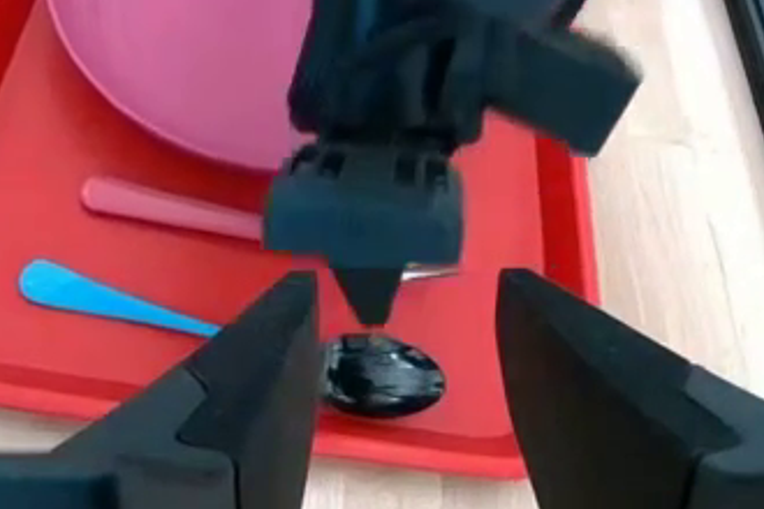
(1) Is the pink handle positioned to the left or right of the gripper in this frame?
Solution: Left.
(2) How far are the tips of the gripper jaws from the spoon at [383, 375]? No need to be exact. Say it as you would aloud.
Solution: Twenty-five centimetres.
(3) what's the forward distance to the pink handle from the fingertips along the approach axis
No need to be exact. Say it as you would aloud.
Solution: Twenty-five centimetres.
